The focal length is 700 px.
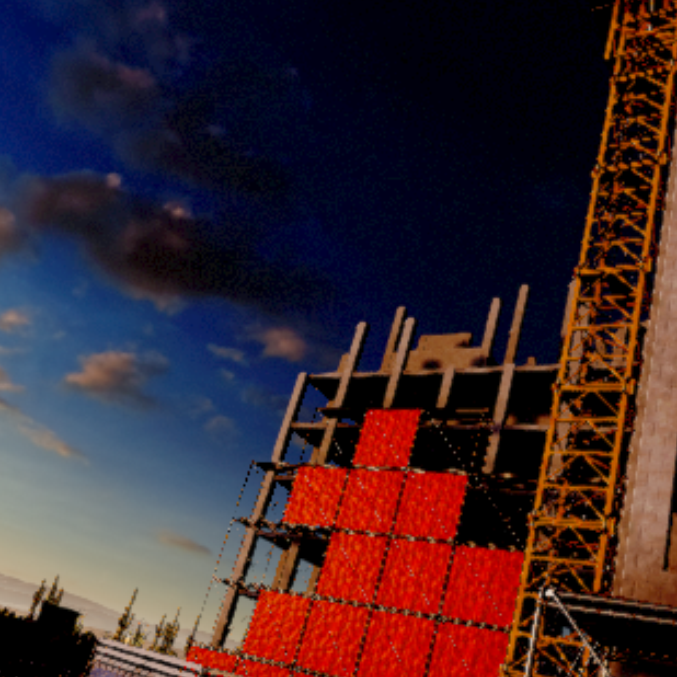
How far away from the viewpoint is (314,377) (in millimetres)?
51113

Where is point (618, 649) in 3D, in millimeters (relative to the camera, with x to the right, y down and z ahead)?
(3817, 4231, 8700)

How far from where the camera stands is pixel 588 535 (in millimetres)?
22381

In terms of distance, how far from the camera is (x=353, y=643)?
3509 cm

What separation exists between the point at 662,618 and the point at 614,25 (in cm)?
3262

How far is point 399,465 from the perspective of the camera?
39.9 metres

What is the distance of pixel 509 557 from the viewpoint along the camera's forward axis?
33176 millimetres

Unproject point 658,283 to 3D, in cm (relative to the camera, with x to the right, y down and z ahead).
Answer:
(558, -87, 1208)

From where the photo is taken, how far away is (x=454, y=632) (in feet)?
107

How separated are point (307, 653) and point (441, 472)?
1241 cm

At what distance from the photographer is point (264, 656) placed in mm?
37603

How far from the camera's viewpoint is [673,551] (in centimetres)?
1255

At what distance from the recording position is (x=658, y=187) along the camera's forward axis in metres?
27.2

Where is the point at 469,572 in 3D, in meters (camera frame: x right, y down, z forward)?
(6.75, 12.05, 33.81)
